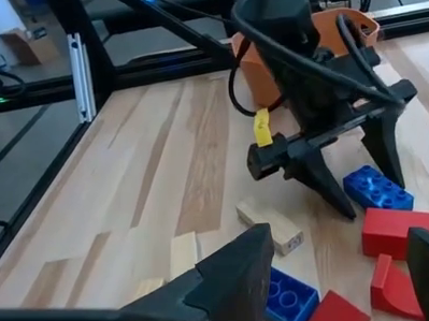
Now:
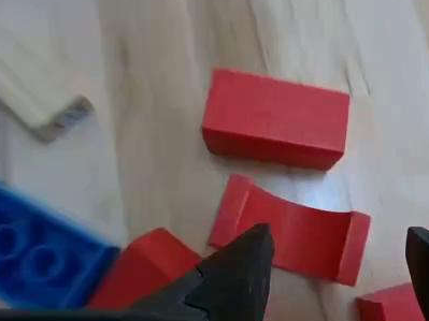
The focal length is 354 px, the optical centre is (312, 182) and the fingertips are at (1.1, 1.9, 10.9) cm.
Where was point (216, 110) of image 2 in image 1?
[369, 225]
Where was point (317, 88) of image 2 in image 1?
[420, 212]
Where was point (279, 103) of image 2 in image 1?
[400, 220]
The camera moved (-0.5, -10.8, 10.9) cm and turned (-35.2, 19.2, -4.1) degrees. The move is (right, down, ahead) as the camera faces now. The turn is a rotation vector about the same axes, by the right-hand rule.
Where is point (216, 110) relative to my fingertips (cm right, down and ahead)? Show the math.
Match in image 1: (369, 225)
Lens distortion: small
Corrected for the turn = (369, 225) rotated by (35.2, -19.2, 4.1) degrees = (250, -11)
Disparity in y = -11 - 110 = -121 px
Pixels from centre = -11 - 182 = -193 px
Depth = (focal length * move down - pixels from centre * move ahead) / disparity = (354 * (-10.8) - (-193) * 10.9) / (-121) = (-3823.2 - (-2103.7)) / (-121) = -1719.5 / (-121) = 14.2 cm
Right of the camera = (x - centre x) * depth / focal length = (216 - 312) * 14.2 / 354 = -3.9 cm
Down from the camera = (y - centre y) * depth / focal length = (110 - 182) * 14.2 / 354 = -2.9 cm
Offset = (right, down, depth) - fingertips = (-3.9, -2.9, 14.2) - (1.1, 1.9, 10.9) = (-5.0, -4.8, 3.3) cm
Would closing now pinch that exact spot? no
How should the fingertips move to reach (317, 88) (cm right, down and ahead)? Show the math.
Match in image 1: (420, 212)
Lens distortion: small
Corrected for the turn = (420, 212) rotated by (35.2, -19.2, 4.1) degrees = (307, -19)
Disparity in y = -19 - 88 = -107 px
Pixels from centre = -19 - 182 = -201 px
Depth = (focal length * move down - pixels from centre * move ahead) / disparity = (354 * (-10.8) - (-201) * 10.9) / (-107) = (-3823.2 - (-2190.9)) / (-107) = -1632.3 / (-107) = 15.3 cm
Right of the camera = (x - centre x) * depth / focal length = (317 - 312) * 15.3 / 354 = 0.2 cm
Down from the camera = (y - centre y) * depth / focal length = (88 - 182) * 15.3 / 354 = -4.1 cm
Offset = (right, down, depth) - fingertips = (0.2, -4.1, 15.3) - (1.1, 1.9, 10.9) = (-0.9, -6.0, 4.4) cm
Would closing now pinch that exact spot? no
